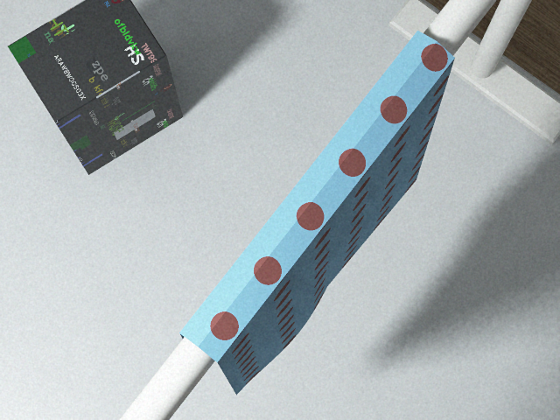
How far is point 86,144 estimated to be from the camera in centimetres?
102.7

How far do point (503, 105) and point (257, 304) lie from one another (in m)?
0.50

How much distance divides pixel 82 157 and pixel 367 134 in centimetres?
41.9

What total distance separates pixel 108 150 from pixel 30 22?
137 millimetres

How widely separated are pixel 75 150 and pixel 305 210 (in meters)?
0.39

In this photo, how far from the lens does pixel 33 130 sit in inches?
43.79

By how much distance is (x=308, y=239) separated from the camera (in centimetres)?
66.9

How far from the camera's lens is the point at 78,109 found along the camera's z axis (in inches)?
37.12

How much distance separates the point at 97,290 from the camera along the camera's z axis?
1089 millimetres

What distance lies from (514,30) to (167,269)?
32.1 cm

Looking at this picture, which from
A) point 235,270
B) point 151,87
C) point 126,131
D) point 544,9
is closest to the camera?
point 235,270

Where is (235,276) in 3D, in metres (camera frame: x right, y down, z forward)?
(-0.021, 0.031, 0.665)

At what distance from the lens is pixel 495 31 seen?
1000 millimetres

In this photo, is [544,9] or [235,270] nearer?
[235,270]

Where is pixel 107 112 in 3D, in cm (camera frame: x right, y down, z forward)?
(-12.1, -6.8, 98.6)

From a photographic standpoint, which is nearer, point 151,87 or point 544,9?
point 151,87

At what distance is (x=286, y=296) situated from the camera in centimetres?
72.8

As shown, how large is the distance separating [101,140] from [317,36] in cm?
20.3

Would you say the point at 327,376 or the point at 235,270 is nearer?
the point at 235,270

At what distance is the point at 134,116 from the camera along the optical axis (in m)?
1.03

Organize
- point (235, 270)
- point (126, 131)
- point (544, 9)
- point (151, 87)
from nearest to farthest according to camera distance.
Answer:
point (235, 270) → point (151, 87) → point (126, 131) → point (544, 9)

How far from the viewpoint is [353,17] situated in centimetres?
113.0

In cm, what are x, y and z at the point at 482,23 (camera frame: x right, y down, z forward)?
(26.9, -24.8, 187.6)
